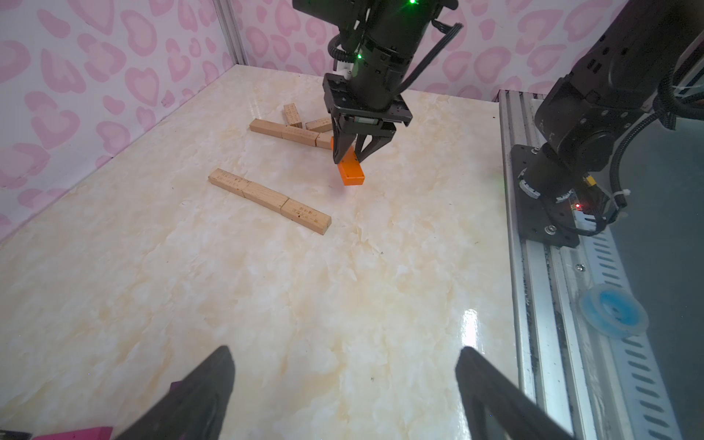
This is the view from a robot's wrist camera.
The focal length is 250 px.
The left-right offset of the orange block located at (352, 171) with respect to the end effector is 1.3 centimeters right.
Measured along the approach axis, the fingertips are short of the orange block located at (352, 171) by 28.3 centimeters.
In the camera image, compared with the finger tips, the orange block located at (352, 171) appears higher.
